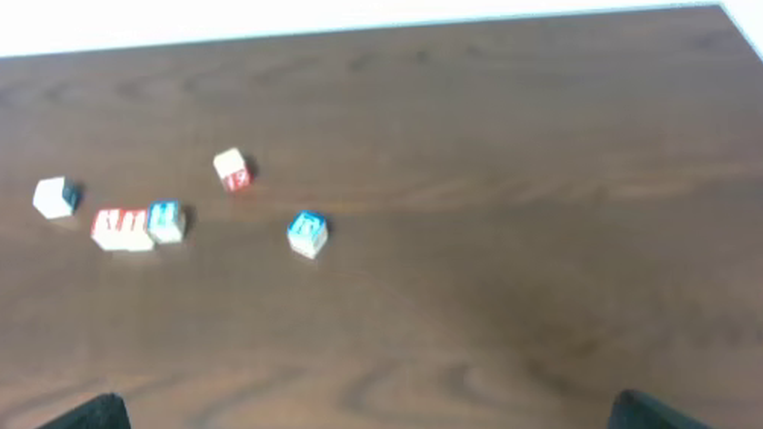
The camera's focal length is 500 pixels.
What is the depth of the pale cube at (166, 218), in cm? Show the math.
Real size ≈ 4.5 cm
Endpoints: (166, 201), (166, 242)
Size in the image = 242 − 201 = 41 px
Distance from the camera = focal length × real size / size in the image = 500 × 4.5 / 41 = 54.9 cm
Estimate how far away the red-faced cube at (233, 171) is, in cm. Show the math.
Real size ≈ 4.4 cm
Endpoints: (224, 152), (241, 186)
Size in the image = √((241 − 224)² + (186 − 152)²) = 38 px
Distance from the camera = focal length × real size / size in the image = 500 × 4.4 / 38 = 57.9 cm
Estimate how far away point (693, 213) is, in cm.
52.6
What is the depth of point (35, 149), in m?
0.64
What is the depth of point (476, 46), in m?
0.70
